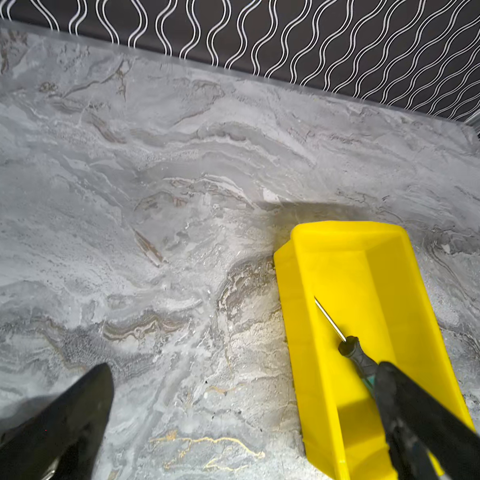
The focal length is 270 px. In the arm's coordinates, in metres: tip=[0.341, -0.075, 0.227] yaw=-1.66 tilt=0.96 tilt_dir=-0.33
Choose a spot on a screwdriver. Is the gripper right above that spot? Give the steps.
Screwdriver: at (350, 348)
Going straight down, the gripper lands at: (176, 374)
Offset right in the picture ≈ 0.202 m
Offset up in the picture ≈ 0.023 m
Picture right, in the arm's axes = (cos(yaw), sin(yaw)) = (cos(-1.66), sin(-1.66)) = (-0.089, -0.996)
Picture up, in the arm's axes = (-sin(yaw), cos(yaw)) = (0.996, -0.089)
Move = offset right * picture right + offset up * picture up = 0.202 * (-0.089, -0.996) + 0.023 * (0.996, -0.089) = (0.005, -0.203) m
Target = tip + move = (0.341, -0.075) + (0.005, -0.203) = (0.346, -0.278) m
Distance to move = sqrt(0.005^2 + (-0.203)^2) = 0.203 m
Lined up (within 0.02 m)? 0.203 >= 0.02, so no
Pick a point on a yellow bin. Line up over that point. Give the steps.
Yellow bin: at (347, 263)
Going straight down, the gripper lands at: (176, 374)
Offset right in the picture ≈ 0.235 m
Offset up in the picture ≈ 0.134 m
Picture right, in the arm's axes = (cos(yaw), sin(yaw)) = (cos(-1.66), sin(-1.66)) = (-0.089, -0.996)
Picture up, in the arm's axes = (-sin(yaw), cos(yaw)) = (0.996, -0.089)
Move = offset right * picture right + offset up * picture up = 0.235 * (-0.089, -0.996) + 0.134 * (0.996, -0.089) = (0.113, -0.246) m
Target = tip + move = (0.341, -0.075) + (0.113, -0.246) = (0.454, -0.321) m
Distance to move = sqrt(0.113^2 + (-0.246)^2) = 0.271 m
Lined up before the move (within 0.02 m)? 0.271 >= 0.02, so no
